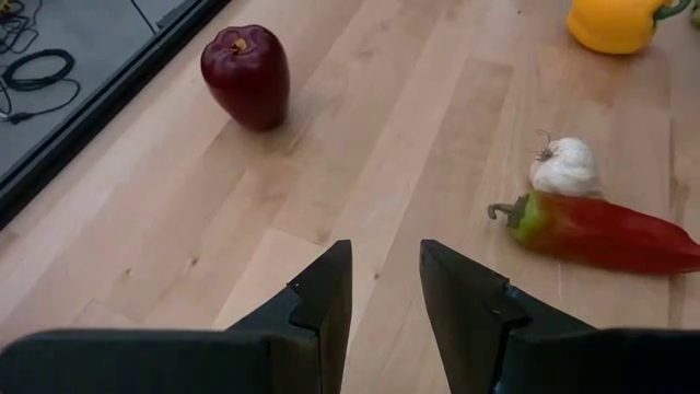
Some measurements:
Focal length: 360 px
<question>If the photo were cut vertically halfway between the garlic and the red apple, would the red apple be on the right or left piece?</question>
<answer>left</answer>
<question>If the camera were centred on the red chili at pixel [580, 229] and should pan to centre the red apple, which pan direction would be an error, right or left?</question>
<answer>right</answer>
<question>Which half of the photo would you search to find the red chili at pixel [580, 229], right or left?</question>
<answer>right</answer>
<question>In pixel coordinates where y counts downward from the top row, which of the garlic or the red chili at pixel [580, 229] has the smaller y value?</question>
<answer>the garlic</answer>
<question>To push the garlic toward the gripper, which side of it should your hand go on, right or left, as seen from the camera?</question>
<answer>right</answer>
